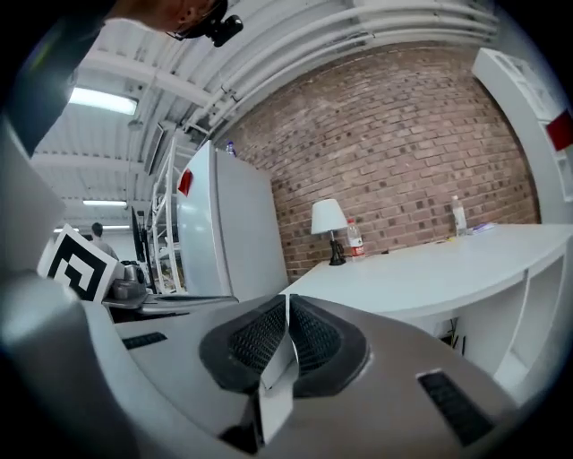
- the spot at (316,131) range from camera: 89.7cm
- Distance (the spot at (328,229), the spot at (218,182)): 60.1cm
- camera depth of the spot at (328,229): 65.3cm
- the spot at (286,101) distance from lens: 102.8cm
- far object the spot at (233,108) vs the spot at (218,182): the spot at (233,108)
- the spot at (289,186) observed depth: 103.1cm
